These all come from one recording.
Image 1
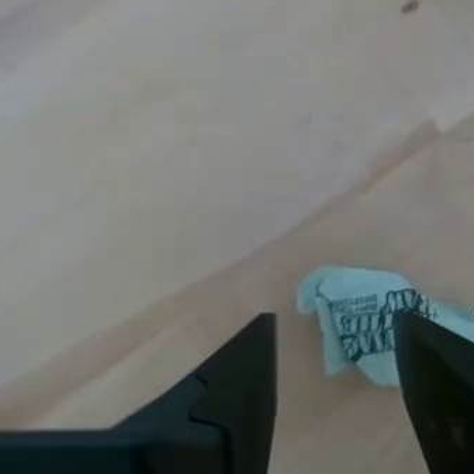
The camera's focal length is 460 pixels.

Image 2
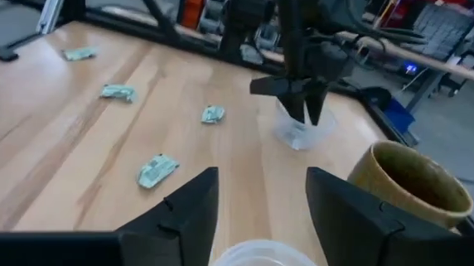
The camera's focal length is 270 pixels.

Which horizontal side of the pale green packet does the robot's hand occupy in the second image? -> right
